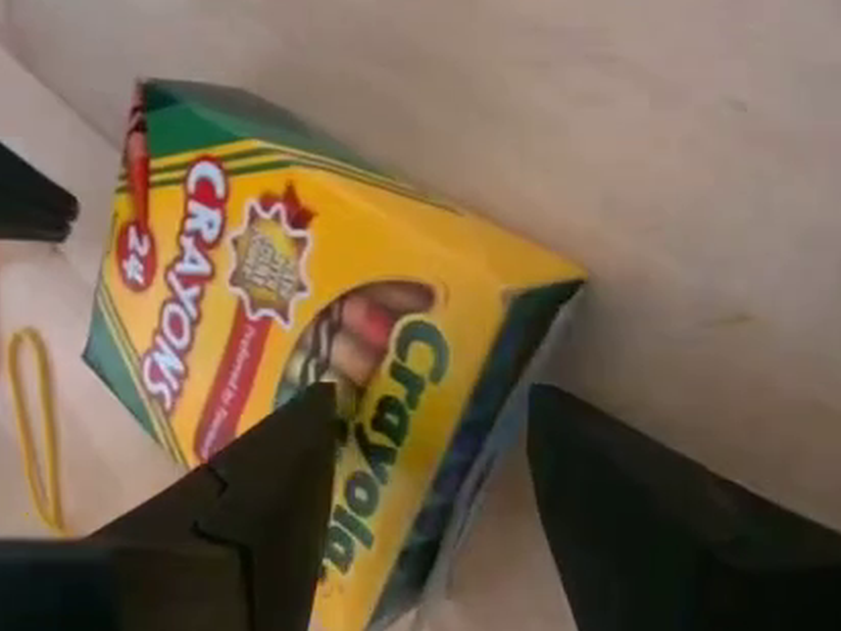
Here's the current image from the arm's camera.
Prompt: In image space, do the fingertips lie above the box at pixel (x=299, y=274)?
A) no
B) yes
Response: A)

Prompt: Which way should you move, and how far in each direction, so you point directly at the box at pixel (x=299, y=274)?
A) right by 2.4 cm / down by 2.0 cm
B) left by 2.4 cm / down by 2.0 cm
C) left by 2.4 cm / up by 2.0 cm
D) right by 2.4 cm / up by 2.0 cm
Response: C)

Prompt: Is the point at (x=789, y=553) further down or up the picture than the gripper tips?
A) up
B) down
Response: B)

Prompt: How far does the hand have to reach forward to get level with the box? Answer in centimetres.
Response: 0.9 cm.

